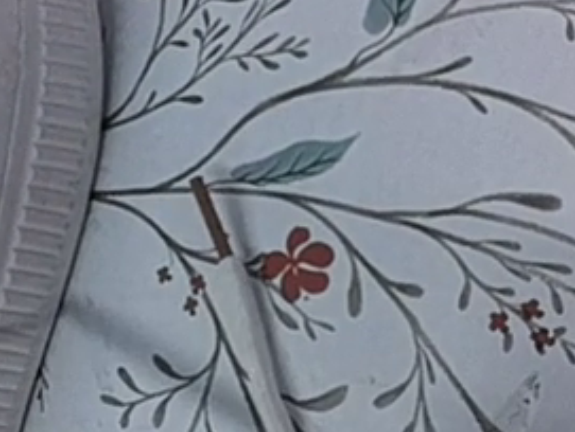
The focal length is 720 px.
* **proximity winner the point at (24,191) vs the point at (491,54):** point at (491,54)
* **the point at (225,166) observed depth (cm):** 15.9
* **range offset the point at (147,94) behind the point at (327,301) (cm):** 3.2
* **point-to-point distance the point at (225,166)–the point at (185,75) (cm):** 2.7
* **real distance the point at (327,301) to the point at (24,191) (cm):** 7.3
